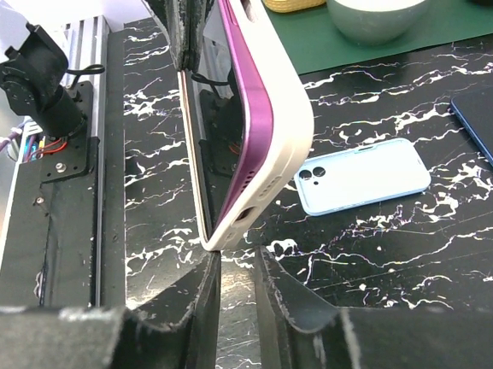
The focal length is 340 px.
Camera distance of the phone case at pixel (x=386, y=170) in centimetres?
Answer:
The depth is 40.6 centimetres.
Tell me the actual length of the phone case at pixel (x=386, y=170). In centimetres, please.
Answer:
Best guess, 15.2 centimetres.
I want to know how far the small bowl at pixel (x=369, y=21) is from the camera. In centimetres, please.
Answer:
46.5 centimetres, roughly.
